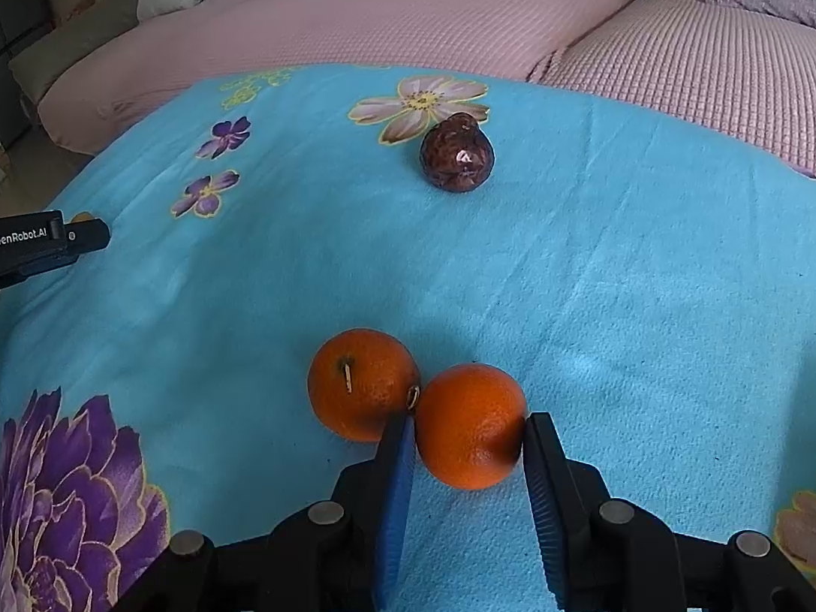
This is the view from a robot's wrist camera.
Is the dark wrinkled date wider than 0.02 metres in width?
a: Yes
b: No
a
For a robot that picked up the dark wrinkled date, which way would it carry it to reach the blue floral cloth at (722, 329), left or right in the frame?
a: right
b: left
a
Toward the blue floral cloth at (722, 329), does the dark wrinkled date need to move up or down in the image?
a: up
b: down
b
